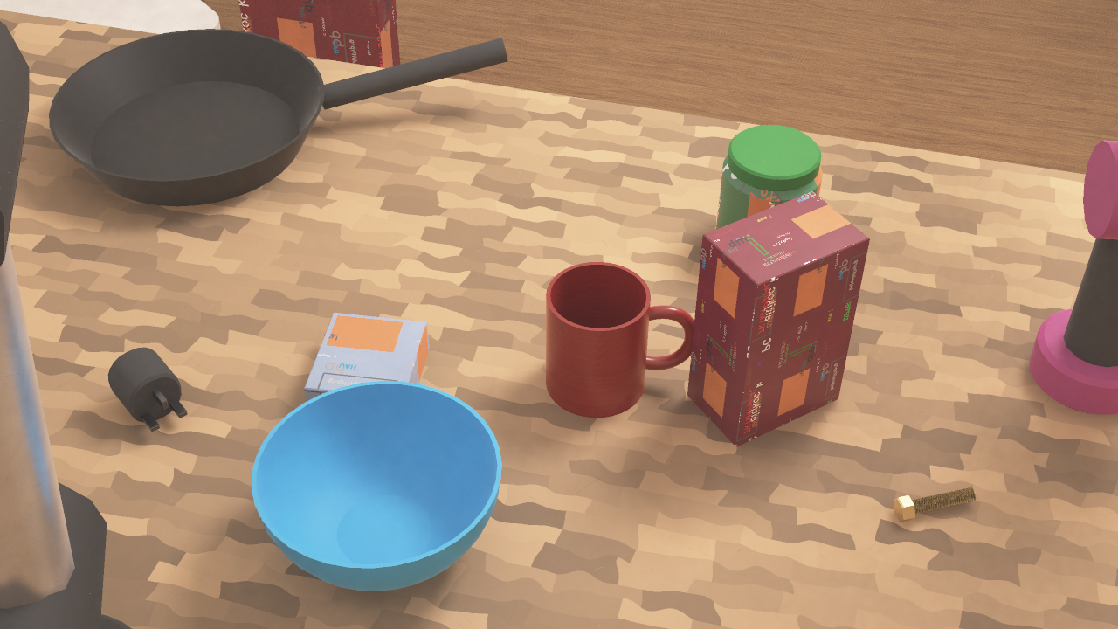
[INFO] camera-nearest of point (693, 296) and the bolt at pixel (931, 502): the bolt at pixel (931, 502)
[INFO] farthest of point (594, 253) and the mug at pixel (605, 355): point (594, 253)
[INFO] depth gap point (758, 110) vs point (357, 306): 159.9 centimetres
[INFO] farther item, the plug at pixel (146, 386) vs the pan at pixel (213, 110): the pan
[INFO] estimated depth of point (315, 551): 95.2 centimetres
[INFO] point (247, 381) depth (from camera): 108.4 centimetres
